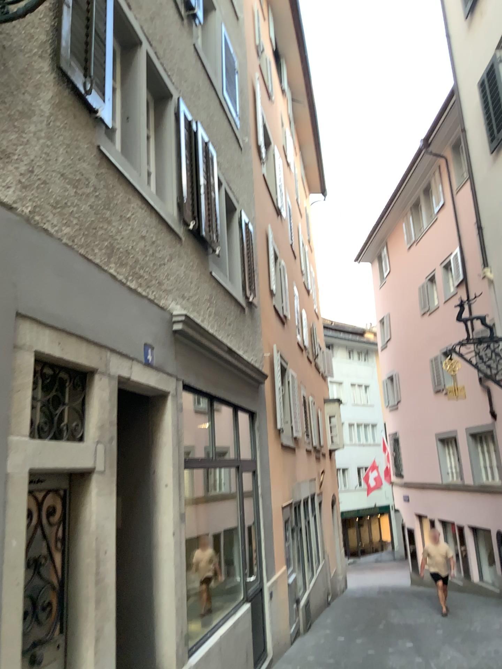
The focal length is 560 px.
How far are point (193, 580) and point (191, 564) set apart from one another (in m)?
0.13

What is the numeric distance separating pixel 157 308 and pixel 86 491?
160cm

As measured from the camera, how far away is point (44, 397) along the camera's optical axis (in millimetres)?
3037

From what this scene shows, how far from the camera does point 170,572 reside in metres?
4.33

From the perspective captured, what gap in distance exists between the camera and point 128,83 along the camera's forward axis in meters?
4.58

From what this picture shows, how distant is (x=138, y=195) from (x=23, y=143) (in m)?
1.49

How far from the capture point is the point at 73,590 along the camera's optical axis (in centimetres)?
307

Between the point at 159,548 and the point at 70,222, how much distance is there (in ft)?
8.45

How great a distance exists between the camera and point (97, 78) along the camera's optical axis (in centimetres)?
360

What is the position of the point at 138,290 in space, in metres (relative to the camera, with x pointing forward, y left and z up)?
(4.10, 0.83, 0.31)

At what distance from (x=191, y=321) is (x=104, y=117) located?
1.86 m

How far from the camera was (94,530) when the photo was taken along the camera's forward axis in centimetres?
321

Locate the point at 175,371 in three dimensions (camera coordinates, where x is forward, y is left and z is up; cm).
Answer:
(461, 63, -32)

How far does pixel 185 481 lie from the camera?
462 centimetres

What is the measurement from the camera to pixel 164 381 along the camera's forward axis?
4348mm

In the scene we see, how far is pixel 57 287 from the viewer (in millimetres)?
3076

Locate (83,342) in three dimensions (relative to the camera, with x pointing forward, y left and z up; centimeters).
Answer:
(331, 100, -6)
